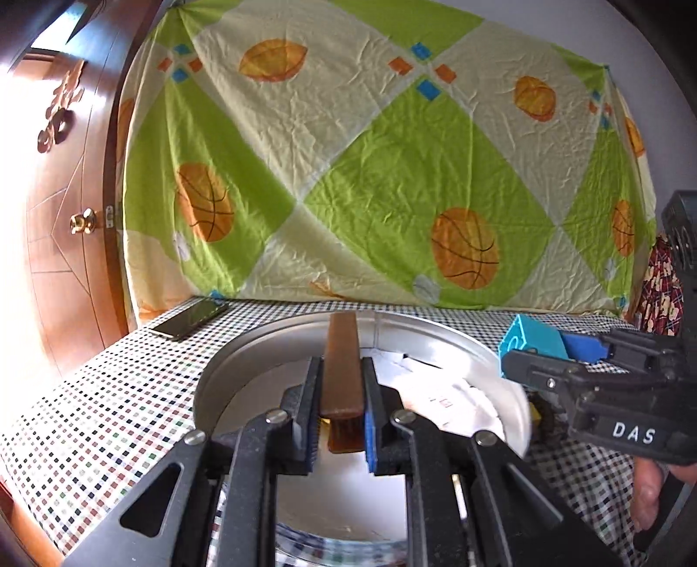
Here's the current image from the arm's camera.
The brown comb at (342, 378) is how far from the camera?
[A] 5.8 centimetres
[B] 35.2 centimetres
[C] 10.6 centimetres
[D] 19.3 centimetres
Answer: [C] 10.6 centimetres
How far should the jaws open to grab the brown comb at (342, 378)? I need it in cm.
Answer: 1.6 centimetres
